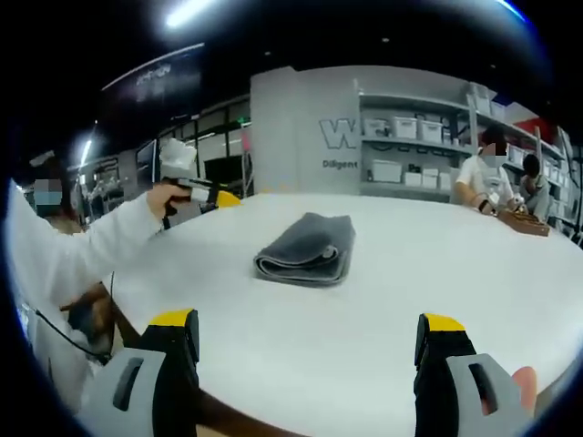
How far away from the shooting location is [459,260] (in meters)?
0.372

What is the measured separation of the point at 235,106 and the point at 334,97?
2023 mm

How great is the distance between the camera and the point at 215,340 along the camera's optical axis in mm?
220

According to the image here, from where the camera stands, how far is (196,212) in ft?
7.305

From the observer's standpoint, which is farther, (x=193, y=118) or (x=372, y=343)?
(x=193, y=118)

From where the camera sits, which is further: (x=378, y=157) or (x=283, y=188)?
(x=283, y=188)

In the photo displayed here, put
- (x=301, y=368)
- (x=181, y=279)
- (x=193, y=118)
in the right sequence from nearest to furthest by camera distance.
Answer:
(x=301, y=368) → (x=181, y=279) → (x=193, y=118)

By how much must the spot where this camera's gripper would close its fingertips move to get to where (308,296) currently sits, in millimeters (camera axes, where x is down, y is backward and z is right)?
(65, -195, 0)

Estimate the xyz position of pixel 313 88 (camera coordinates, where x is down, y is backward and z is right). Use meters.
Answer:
(-2.134, -2.404, 0.184)

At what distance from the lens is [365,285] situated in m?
0.340

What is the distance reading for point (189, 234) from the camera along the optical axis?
63.8 cm

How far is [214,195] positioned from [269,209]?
22.95 inches

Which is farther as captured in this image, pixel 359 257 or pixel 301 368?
pixel 359 257

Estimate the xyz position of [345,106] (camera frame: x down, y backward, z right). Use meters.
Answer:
(-1.784, -2.401, 0.649)

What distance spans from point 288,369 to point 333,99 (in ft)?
10.120

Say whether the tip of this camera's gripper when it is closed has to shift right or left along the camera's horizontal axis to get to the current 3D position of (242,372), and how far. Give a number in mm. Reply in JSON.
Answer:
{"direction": "left", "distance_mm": 82}

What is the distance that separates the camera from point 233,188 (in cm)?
295.9

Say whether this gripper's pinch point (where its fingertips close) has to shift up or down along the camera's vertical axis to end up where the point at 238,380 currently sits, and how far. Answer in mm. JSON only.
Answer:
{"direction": "down", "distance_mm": 124}

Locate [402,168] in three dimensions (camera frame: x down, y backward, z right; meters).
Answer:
(-0.853, -2.447, 1.459)

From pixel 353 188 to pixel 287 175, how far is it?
1039 mm

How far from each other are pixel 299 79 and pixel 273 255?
3109 millimetres

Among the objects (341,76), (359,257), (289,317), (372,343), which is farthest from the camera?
(341,76)

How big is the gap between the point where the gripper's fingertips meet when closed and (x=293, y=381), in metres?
0.128

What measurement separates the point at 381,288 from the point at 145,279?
21.00 inches

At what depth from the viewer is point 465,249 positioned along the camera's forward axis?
1.374 feet

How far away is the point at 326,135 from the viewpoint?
8.643 ft

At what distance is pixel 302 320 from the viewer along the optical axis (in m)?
0.268
